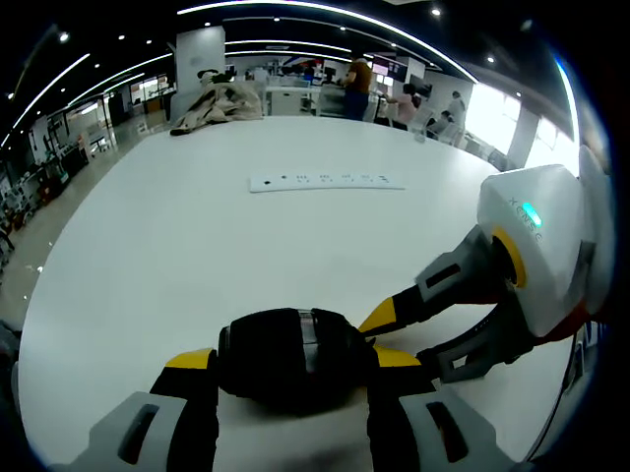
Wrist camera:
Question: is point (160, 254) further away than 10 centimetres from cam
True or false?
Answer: true

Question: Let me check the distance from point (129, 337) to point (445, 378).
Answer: roughly 26.5 centimetres

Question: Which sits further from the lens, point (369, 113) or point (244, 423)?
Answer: point (369, 113)

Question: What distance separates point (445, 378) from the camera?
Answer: roughly 8.6 centimetres

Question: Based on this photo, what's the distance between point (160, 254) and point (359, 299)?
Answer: roughly 23.5 centimetres

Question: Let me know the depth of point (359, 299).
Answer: roughly 19.7 centimetres

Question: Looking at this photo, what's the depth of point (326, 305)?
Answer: roughly 19.1 centimetres

